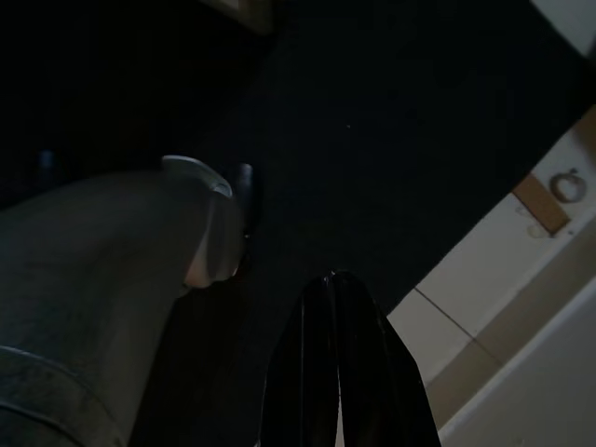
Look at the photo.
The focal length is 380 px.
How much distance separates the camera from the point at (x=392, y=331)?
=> 0.082 m
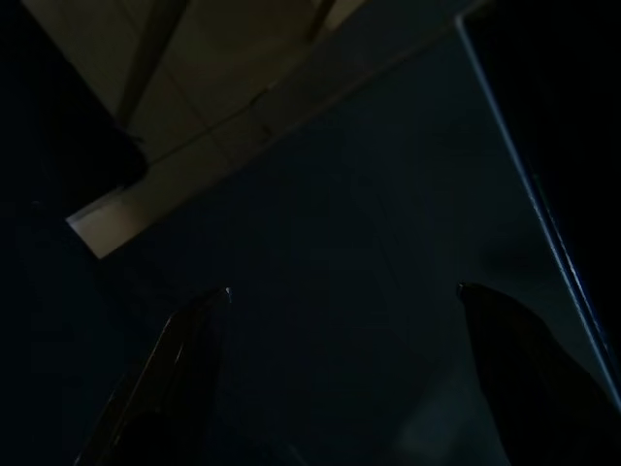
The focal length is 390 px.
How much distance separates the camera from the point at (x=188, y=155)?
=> 0.937 m
